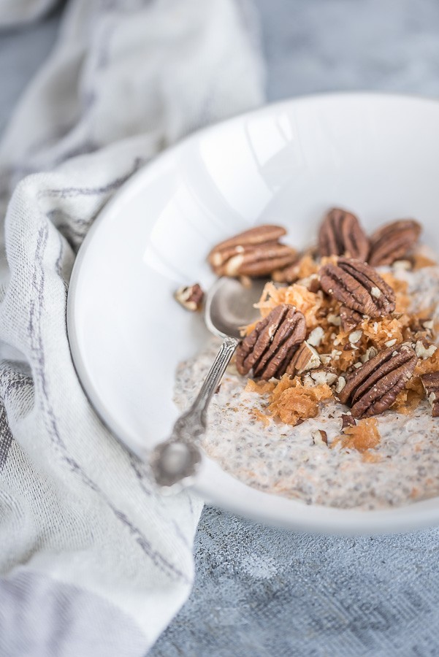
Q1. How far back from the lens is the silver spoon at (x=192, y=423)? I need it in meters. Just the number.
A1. 0.388

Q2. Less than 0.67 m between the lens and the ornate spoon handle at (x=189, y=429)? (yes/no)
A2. Yes.

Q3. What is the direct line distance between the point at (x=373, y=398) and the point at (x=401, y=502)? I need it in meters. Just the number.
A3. 0.052

